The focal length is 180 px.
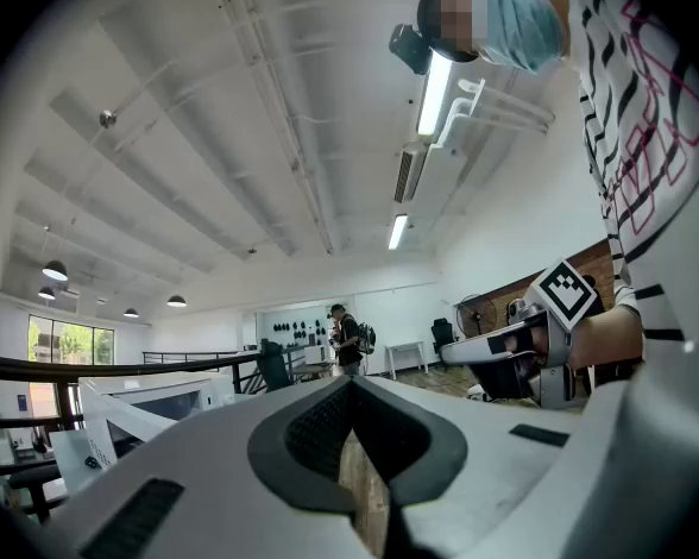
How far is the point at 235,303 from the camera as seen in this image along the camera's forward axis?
476.1 centimetres

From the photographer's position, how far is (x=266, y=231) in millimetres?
3711

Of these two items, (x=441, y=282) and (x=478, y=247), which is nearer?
(x=478, y=247)

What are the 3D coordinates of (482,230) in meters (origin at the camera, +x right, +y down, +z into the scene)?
(2.607, -1.003, 3.034)

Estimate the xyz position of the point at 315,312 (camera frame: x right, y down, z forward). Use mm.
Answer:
(-1088, 1046, 5644)

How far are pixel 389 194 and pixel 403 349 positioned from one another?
3.71 meters

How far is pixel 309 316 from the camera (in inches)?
221.42

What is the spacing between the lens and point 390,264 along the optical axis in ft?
16.66

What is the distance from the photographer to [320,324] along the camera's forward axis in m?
5.53

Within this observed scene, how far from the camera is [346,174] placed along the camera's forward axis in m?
2.71

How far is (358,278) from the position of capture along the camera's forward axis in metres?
5.00

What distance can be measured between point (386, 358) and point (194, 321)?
231.14 inches

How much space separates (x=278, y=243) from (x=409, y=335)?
4.13 meters

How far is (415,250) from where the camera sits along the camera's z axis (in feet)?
16.85

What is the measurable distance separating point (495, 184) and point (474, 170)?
1.508ft

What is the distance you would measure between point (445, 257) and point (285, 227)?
4.17m

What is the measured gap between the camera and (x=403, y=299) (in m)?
4.78

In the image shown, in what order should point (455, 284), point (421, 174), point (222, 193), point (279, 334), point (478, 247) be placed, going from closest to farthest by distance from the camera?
point (421, 174) → point (222, 193) → point (478, 247) → point (455, 284) → point (279, 334)

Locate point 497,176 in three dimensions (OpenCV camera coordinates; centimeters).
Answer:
(250.0, -178.8, 232.6)

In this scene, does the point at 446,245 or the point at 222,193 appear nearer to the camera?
the point at 222,193

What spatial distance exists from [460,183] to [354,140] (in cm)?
193.9

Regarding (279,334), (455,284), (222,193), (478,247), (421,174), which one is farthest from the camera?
(279,334)
